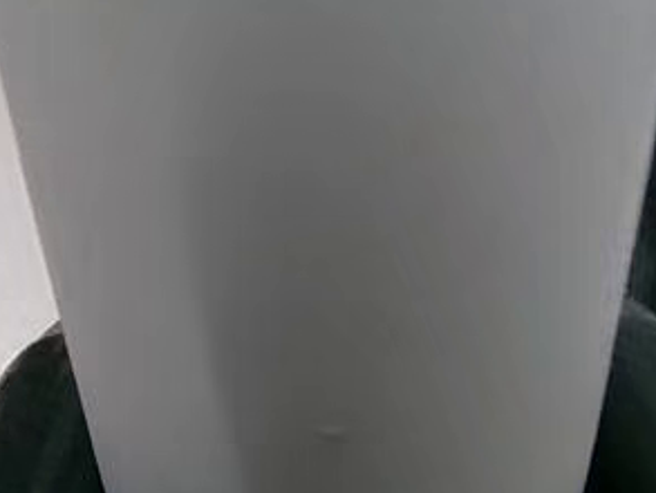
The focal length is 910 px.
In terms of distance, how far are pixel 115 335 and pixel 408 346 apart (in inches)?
0.69

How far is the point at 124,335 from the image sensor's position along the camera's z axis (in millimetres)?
54

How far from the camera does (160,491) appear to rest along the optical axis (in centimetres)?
5.8

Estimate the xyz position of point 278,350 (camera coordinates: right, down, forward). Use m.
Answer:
(-0.003, 0.006, 0.052)

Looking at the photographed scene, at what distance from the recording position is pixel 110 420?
0.058 m

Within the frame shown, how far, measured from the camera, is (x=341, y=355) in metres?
0.052

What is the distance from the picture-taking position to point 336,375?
0.052 meters

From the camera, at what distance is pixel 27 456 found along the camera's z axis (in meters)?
0.061

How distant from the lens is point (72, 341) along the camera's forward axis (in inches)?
2.26

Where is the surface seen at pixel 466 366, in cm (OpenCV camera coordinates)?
(0.8, 0.7, 5.3)

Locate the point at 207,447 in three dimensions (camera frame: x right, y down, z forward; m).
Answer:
(-0.007, 0.012, 0.055)

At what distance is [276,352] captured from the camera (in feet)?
0.171

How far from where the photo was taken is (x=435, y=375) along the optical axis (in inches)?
2.08

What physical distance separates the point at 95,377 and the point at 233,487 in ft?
0.037
